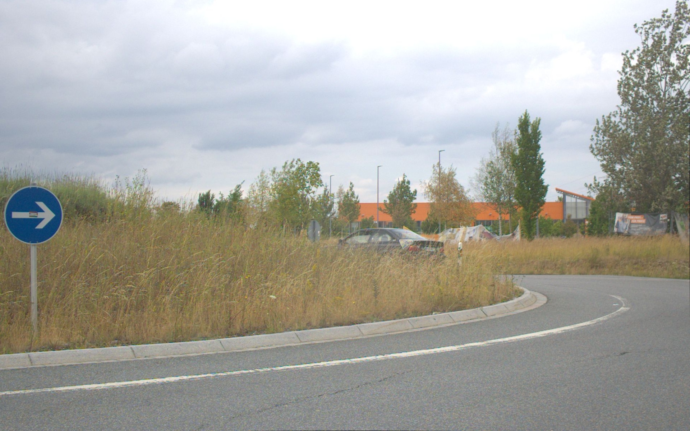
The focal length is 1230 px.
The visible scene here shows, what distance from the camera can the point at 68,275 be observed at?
15.4 meters

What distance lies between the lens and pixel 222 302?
45.0 ft

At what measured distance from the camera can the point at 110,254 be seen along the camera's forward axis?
16.9m

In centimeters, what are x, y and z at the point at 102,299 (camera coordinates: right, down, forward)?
(-286, 105, 1462)

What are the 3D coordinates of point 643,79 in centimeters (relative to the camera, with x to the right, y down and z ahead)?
(1304, -567, 5330)

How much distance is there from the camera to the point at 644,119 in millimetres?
51536

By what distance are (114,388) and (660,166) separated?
45.1 meters

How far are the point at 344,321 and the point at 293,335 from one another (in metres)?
1.18

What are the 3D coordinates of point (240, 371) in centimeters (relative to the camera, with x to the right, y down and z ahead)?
(-89, 140, 1076)

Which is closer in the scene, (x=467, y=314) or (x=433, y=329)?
(x=433, y=329)

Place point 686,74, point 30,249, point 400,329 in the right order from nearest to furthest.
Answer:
point 400,329
point 30,249
point 686,74

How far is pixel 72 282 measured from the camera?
15190 mm

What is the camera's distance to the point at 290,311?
1401cm

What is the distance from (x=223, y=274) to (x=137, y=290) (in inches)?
51.5

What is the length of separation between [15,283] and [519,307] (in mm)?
6896

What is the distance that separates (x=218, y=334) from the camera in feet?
42.2

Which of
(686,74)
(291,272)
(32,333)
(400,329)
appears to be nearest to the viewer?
(32,333)

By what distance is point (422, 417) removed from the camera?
27.6 ft

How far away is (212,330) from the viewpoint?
42.3ft

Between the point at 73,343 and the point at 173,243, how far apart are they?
6.17m

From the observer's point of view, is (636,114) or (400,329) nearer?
(400,329)

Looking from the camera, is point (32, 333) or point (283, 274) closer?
point (32, 333)

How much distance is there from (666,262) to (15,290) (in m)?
28.5
